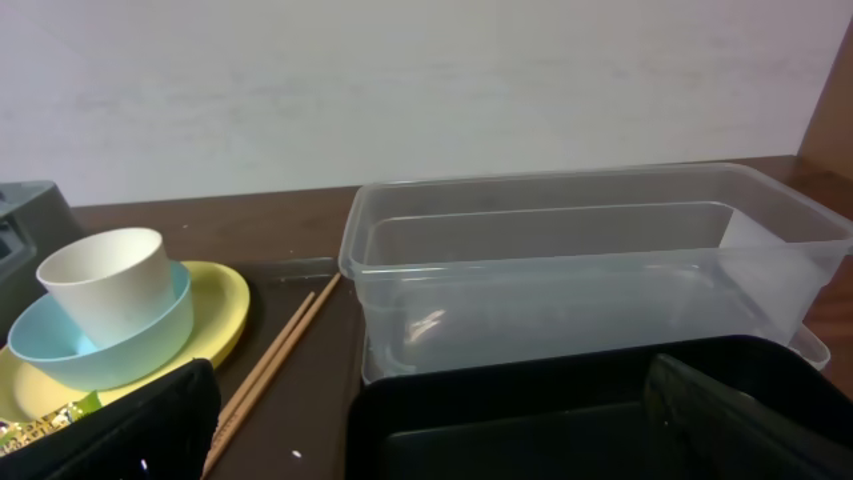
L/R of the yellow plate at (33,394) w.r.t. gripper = left
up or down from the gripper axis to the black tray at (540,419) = down
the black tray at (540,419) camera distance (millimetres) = 266
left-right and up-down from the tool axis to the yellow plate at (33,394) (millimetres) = left: 284 / down: 162
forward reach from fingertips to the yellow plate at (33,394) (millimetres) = 163
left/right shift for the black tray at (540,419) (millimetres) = right: 72
